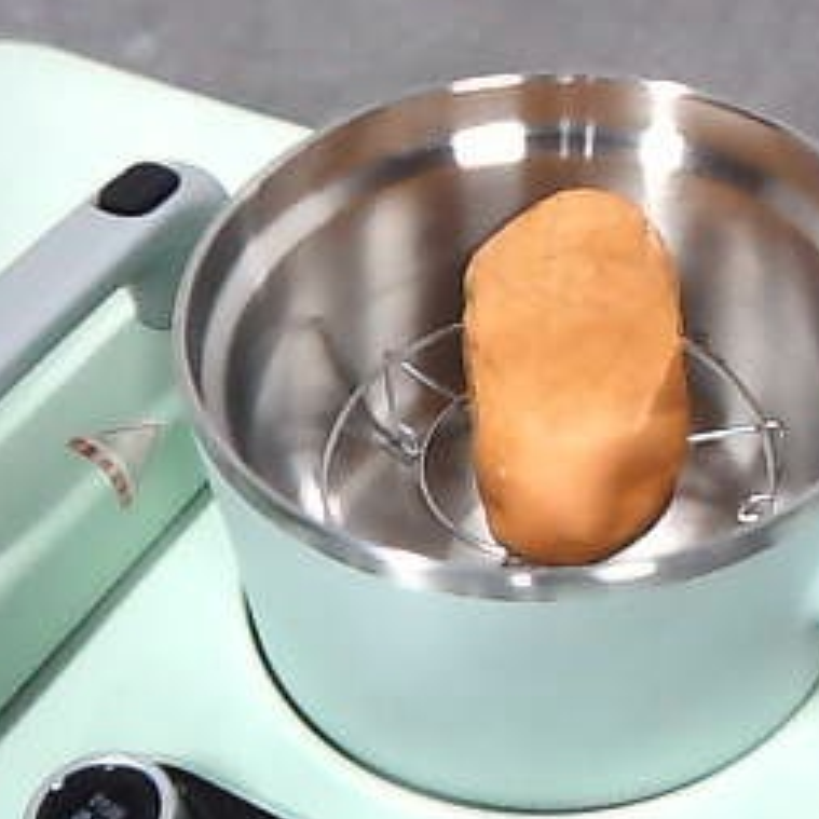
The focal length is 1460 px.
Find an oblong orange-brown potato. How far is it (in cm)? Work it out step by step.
Pixel: (574, 373)
Endpoints: (468, 389), (687, 364)
Apparent size = √((687 - 468)² + (389 - 364)²) = 220 px
True size ≈ 4.6 cm
Depth = focal length × true size / apparent size = 1460 × 4.6 / 220 = 30.5 cm
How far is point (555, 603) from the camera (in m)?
0.267
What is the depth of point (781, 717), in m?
0.336
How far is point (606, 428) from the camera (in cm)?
29.4
